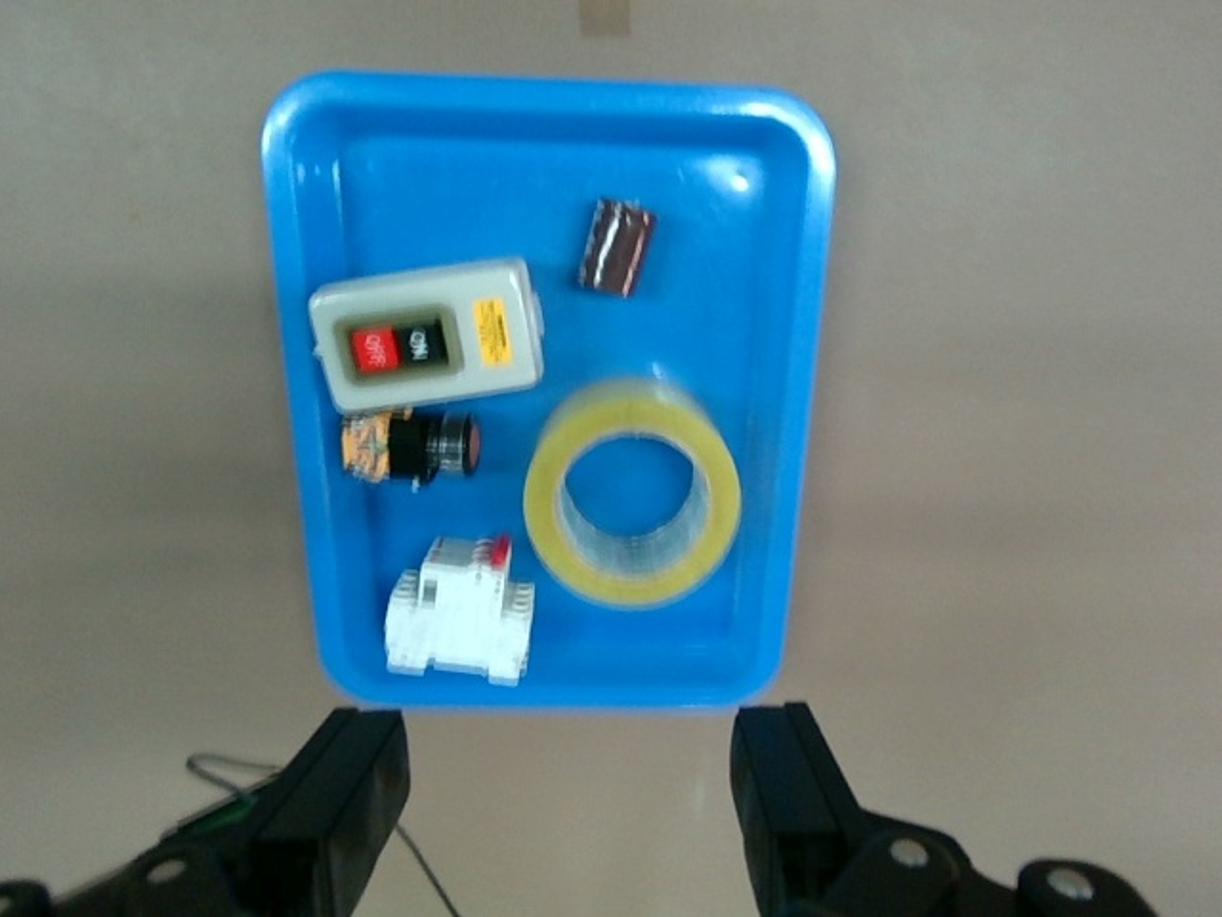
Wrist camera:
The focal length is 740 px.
Q: Would you say the blue tray at pixel <396, 172> is wider than 0.11 metres?
A: yep
Q: How far away does the tape at pixel <631, 572> sit from the point where this was shot?
A: 0.397 metres
